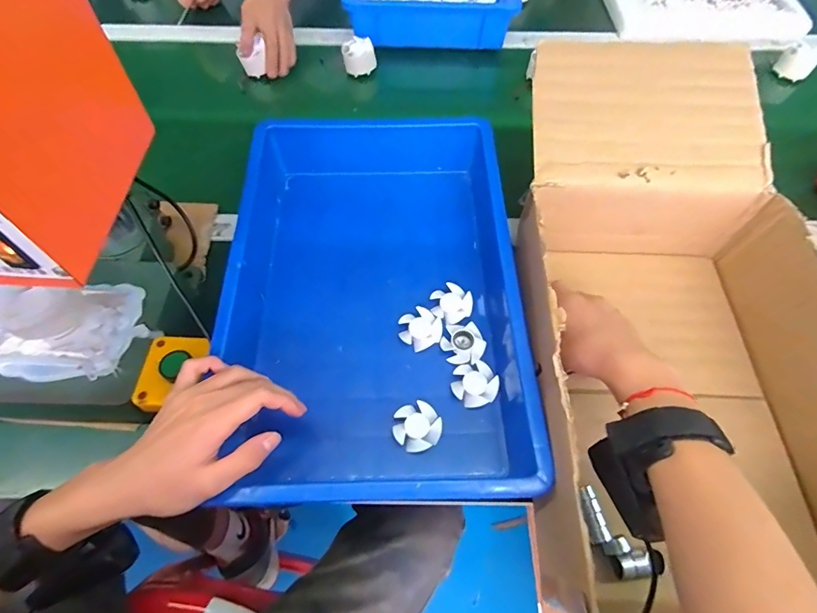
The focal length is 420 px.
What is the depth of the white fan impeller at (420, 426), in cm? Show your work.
Endpoints: (417, 400), (417, 453)
True span ≈ 5.2 cm
Span in pixels = 453 - 400 = 53 px
Distance from the camera = focal length * true span / span in pixels = 420 * 5.2 / 53 = 41.2 cm
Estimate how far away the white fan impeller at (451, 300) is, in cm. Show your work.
Endpoints: (430, 298), (472, 298)
True span ≈ 4.8 cm
Span in pixels = 472 - 430 = 42 px
Distance from the camera = focal length * true span / span in pixels = 420 * 4.8 / 42 = 48.0 cm
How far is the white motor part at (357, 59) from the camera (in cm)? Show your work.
Endpoints: (355, 35), (355, 78)
True span ≈ 7.0 cm
Span in pixels = 78 - 35 = 43 px
Distance from the camera = focal length * true span / span in pixels = 420 * 7.0 / 43 = 68.4 cm
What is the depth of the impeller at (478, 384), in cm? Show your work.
Endpoints: (450, 384), (499, 384)
True span ≈ 5.0 cm
Span in pixels = 499 - 450 = 49 px
Distance from the camera = focal length * true span / span in pixels = 420 * 5.0 / 49 = 42.9 cm
